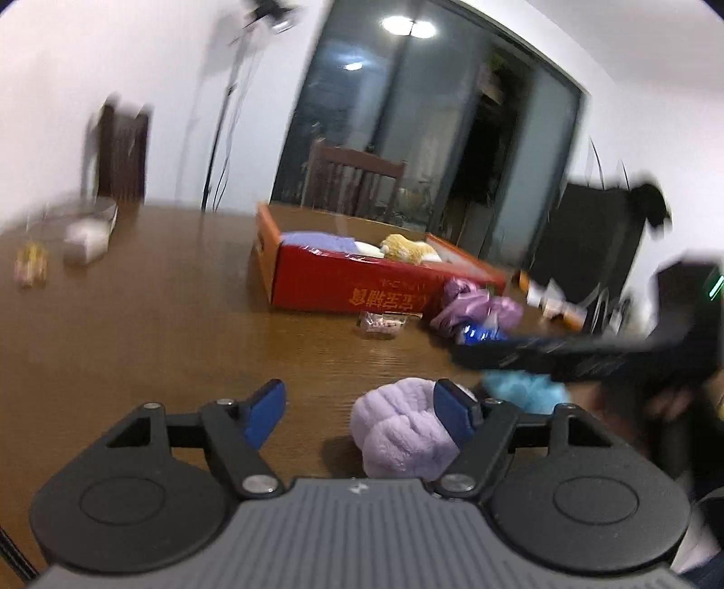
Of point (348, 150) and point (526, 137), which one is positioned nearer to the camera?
point (348, 150)

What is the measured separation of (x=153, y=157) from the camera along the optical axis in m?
1.50

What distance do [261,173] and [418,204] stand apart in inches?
44.54

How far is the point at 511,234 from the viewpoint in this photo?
2.63 metres

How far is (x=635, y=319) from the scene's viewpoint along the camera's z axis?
19.33 inches

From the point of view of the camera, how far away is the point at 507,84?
209.4 cm

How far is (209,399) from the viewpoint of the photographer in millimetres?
203

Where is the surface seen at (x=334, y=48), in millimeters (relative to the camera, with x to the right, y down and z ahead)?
(-164, -1595, 1686)

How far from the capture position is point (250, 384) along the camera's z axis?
0.23 m

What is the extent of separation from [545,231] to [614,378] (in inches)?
32.09

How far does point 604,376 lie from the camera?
142 mm

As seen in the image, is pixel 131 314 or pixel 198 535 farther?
pixel 131 314

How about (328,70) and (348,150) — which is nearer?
(348,150)

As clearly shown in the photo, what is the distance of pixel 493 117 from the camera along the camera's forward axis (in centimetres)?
222.5

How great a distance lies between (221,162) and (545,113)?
250.7 cm

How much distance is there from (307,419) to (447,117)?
7.926 ft

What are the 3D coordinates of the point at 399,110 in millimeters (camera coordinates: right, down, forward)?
(262, -1285, 1992)

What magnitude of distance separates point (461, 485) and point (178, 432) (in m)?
0.08

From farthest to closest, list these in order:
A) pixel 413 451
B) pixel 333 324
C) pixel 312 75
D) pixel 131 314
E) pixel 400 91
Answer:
pixel 400 91 → pixel 312 75 → pixel 333 324 → pixel 131 314 → pixel 413 451

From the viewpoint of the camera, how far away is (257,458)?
70mm

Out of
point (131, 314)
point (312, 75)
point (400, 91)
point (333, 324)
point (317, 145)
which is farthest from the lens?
point (400, 91)

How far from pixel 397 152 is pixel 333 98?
0.57 meters

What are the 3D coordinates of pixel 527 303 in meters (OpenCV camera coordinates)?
(0.357, 0.000, 0.662)
